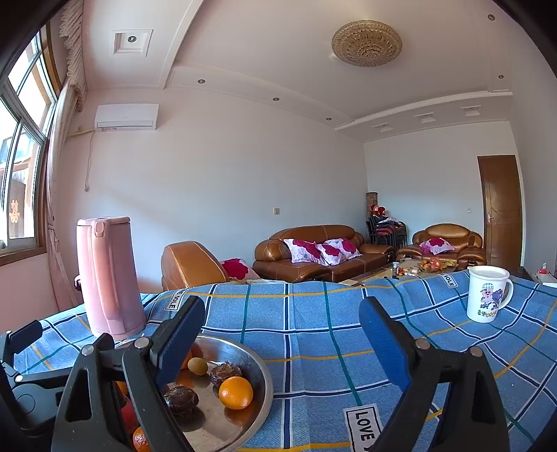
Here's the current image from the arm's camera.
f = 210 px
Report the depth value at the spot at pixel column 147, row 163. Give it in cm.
Maybe 196.5 cm.
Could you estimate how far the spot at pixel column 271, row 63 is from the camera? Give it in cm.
It's 191.9 cm away.
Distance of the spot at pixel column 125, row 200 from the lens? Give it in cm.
The depth is 185.1 cm.
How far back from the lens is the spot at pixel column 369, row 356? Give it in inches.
The camera is 10.1 in from the spot at pixel column 369, row 356.
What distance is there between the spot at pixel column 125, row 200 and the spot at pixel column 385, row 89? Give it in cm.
That's roughly 376.8 cm.
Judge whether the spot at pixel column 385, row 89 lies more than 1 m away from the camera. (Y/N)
Y
